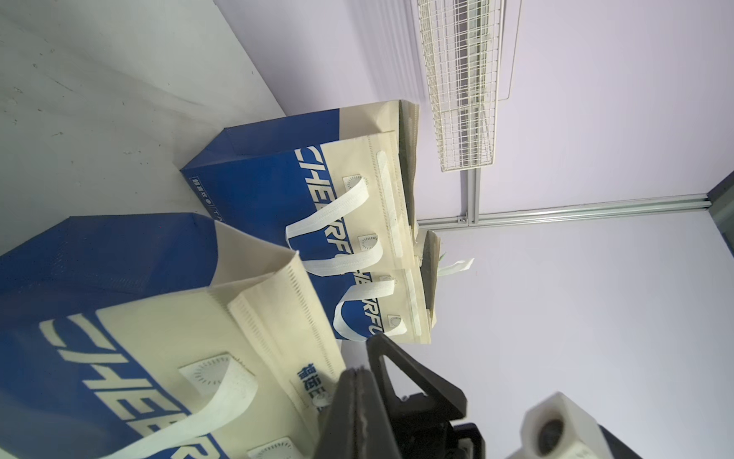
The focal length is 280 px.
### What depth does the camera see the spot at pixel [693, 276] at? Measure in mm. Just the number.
707

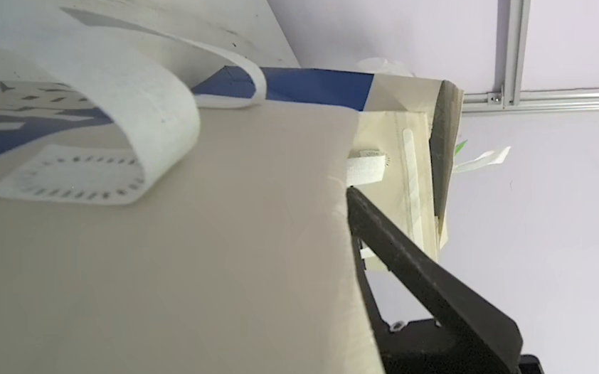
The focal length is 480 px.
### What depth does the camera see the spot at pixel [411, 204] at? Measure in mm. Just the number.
484

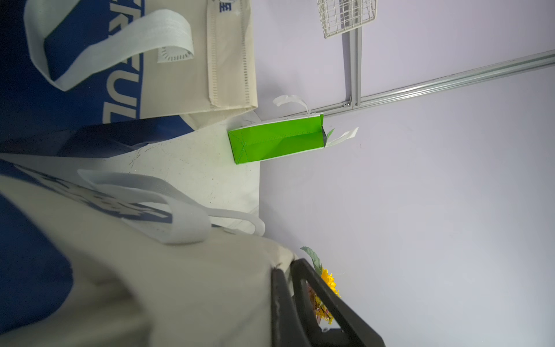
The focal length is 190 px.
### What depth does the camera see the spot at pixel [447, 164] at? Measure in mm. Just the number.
616

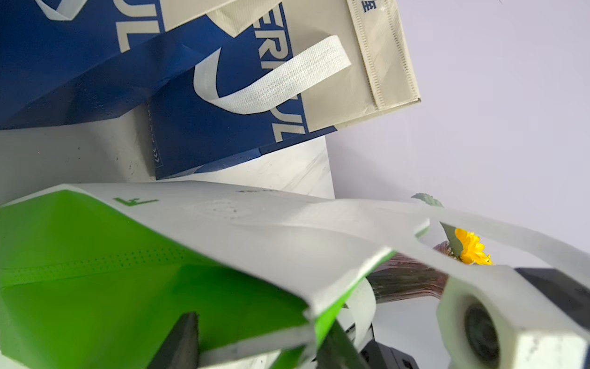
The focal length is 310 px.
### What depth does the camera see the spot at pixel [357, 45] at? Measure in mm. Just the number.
246

